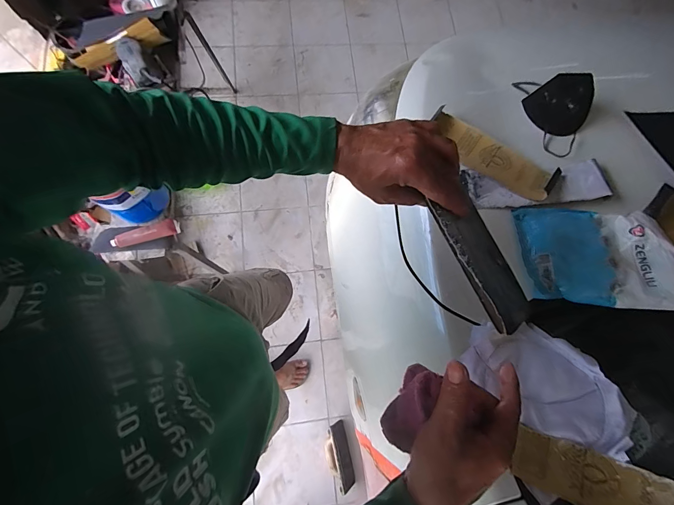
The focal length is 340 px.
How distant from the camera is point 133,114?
33.4 centimetres

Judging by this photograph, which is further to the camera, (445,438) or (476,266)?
(476,266)

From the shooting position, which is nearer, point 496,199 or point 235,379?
point 235,379

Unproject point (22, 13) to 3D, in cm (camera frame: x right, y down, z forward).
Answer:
(-156.2, -119.0, 175.3)

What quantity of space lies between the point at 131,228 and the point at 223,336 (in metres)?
0.864

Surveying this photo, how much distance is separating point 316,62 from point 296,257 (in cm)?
118.3

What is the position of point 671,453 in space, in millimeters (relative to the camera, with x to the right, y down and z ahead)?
(394, 236, 382)

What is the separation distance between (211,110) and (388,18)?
2033 mm

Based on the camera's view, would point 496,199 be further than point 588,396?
Yes

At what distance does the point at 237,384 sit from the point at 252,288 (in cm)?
36.5

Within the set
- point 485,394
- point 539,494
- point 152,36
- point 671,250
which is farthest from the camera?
point 152,36

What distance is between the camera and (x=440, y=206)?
0.369 metres

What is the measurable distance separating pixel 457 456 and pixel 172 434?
0.233 metres

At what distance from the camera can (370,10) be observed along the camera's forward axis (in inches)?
77.58

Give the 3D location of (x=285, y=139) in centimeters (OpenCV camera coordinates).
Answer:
(-5.3, -12.1, 36.1)

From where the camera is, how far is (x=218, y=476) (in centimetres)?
30.6

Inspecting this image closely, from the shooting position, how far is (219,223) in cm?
167.9

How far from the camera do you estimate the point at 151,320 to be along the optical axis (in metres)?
0.304

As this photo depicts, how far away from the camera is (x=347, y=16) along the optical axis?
199.0 cm

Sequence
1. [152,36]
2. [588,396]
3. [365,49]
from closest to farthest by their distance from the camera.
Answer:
1. [588,396]
2. [152,36]
3. [365,49]

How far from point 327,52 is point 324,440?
2.015 meters

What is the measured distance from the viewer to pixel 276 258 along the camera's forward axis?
1.611 m

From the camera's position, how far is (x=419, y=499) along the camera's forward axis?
0.292 metres
